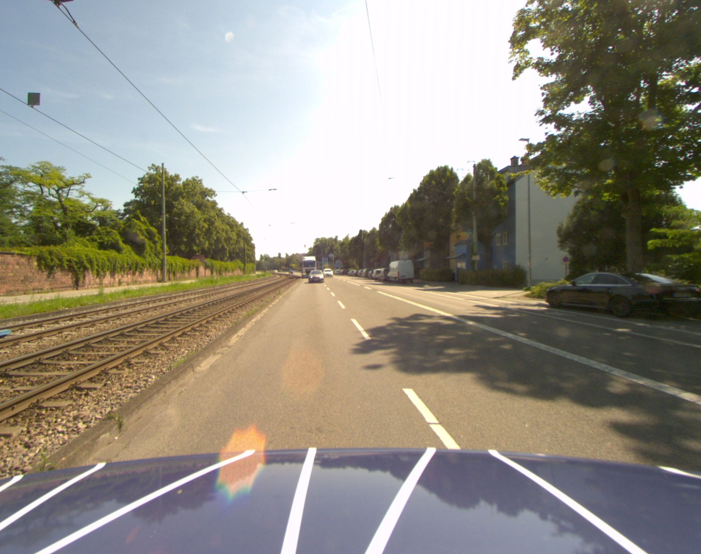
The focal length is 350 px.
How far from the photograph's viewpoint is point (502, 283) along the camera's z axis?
1274 inches

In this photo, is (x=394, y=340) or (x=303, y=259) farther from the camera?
(x=303, y=259)

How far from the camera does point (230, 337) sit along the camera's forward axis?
791 centimetres

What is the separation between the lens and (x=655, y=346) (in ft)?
26.2

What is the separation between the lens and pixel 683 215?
57.3 ft

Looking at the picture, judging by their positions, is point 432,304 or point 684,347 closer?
point 684,347

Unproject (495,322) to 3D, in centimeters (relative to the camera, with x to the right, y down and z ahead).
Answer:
(413, 131, 1082)

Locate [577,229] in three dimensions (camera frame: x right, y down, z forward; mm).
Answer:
(12945, -2783, 21980)

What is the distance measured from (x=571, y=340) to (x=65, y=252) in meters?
23.7

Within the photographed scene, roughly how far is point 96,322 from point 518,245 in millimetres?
32028

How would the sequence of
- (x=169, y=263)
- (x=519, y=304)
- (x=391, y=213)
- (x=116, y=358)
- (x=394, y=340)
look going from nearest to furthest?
(x=116, y=358) < (x=394, y=340) < (x=519, y=304) < (x=169, y=263) < (x=391, y=213)

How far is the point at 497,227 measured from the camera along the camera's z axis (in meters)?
36.0

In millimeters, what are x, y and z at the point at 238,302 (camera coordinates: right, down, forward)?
(-5704, 1305, 17106)

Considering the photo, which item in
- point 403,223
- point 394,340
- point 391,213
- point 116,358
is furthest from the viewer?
point 391,213

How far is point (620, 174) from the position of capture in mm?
15627

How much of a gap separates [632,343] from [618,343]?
46 centimetres

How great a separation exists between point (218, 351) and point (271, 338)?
1.68 m

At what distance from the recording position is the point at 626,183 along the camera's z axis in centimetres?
1577

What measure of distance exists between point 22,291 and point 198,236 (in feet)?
111

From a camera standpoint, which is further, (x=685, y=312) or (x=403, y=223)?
(x=403, y=223)

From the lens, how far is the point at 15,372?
504cm

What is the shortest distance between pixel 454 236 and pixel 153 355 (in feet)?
144

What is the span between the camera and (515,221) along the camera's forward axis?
33.0 metres
